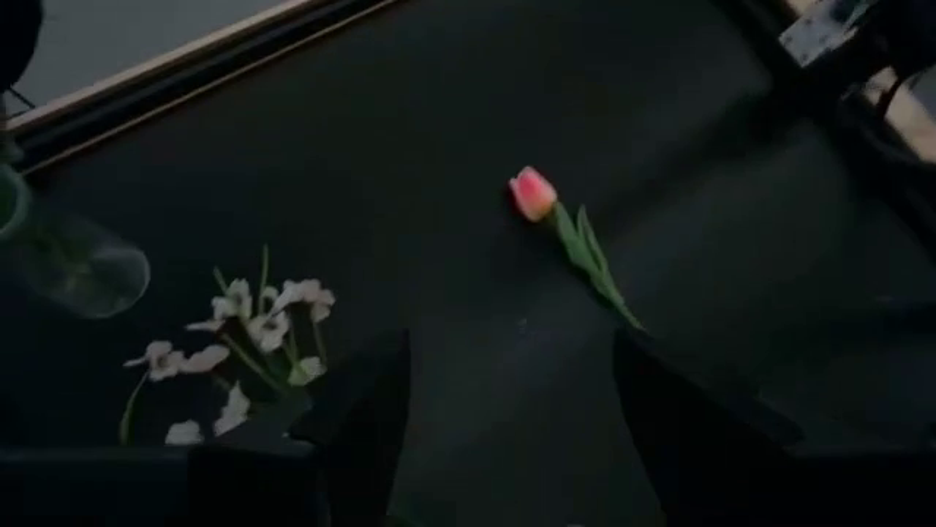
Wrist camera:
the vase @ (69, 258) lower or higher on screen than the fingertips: Higher.
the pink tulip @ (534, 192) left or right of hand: Right.
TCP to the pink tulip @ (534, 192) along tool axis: 33.6 centimetres.
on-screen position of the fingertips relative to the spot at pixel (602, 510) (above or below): Above.
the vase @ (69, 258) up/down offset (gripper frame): 3.7 centimetres down.
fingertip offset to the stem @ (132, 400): 25.0 centimetres left, then 14.6 centimetres down, then 18.2 centimetres forward.
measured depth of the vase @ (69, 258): 28.6 centimetres.
